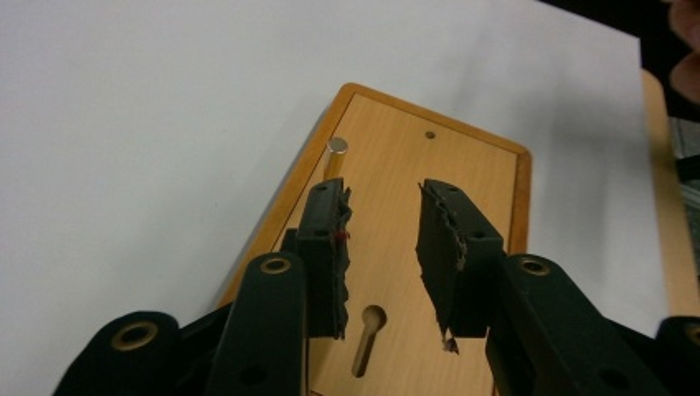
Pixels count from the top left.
- need distance pixel (534, 200) to pixel (590, 182)
(in cm)
= 5.0
- Distance of pixel (647, 109) from camera < 10 centimeters?
= No
- Which is further into the scene, pixel (65, 263) or pixel (534, 200)?
= pixel (534, 200)
- Who is nearer to the camera, pixel (55, 225) or pixel (468, 307)?
= pixel (468, 307)
- Tell me the distance from the viewpoint to pixel (590, 182). (in cm)
= 23.5
- Straight-line distance, pixel (65, 263) to pixel (557, 142), in cm?
= 29.6
- Can you tell how far pixel (557, 142) is from the camera, in cm?
= 25.1
